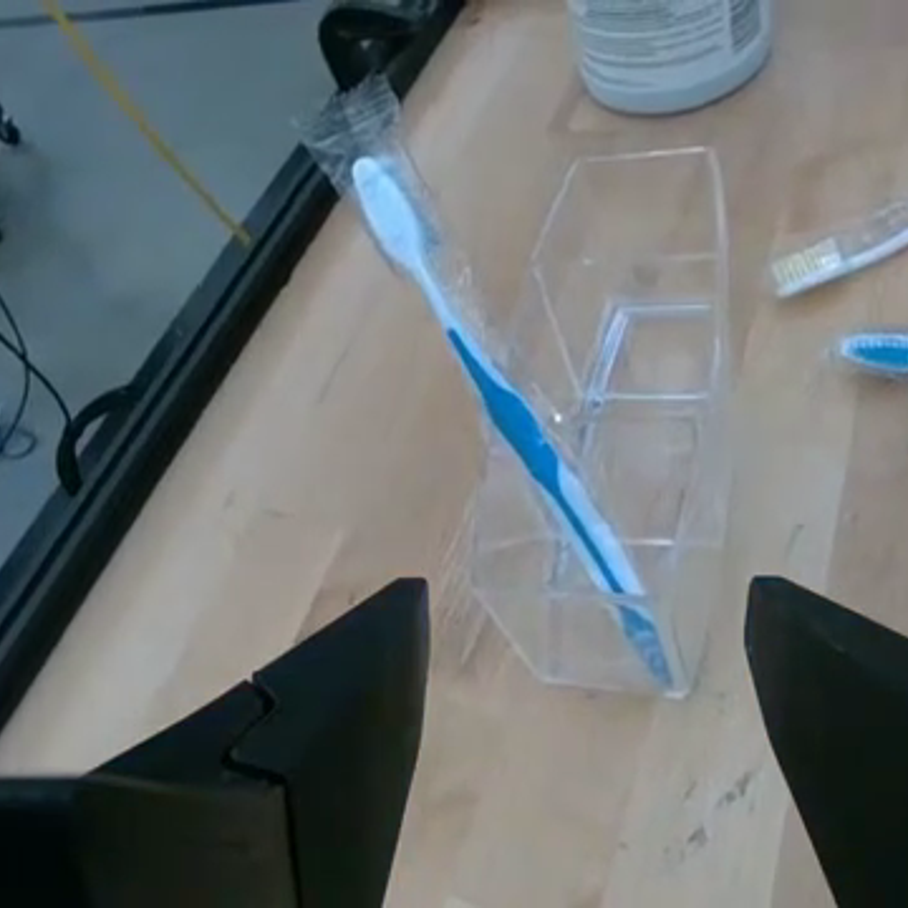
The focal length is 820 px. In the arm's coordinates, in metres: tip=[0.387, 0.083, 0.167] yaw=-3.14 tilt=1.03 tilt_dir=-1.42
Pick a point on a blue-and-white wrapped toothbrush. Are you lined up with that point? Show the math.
Blue-and-white wrapped toothbrush: pixel (503, 417)
Spot straight below the gripper: (684, 870)
Error right in the image ~ -0.033 m
Error up in the image ~ 0.106 m
Image right, in the arm's axes = (cos(yaw), sin(yaw)) = (cos(-3.14), sin(-3.14)) = (-1.000, -0.002)
Image up, in the arm's axes = (-sin(yaw), cos(yaw)) = (0.002, -1.000)
Move = error right * image right + error up * image up = -0.033 * (-1.000, -0.002) + 0.106 * (0.002, -1.000) = (0.033, -0.106) m
New position = tip + move = (0.387, 0.083) + (0.033, -0.106) = (0.420, -0.023) m
Length of the move = sqrt(0.033**2 + (-0.106)**2) = 0.111 m
Lined up (within 0.02 m)? 0.111 >= 0.02, so no
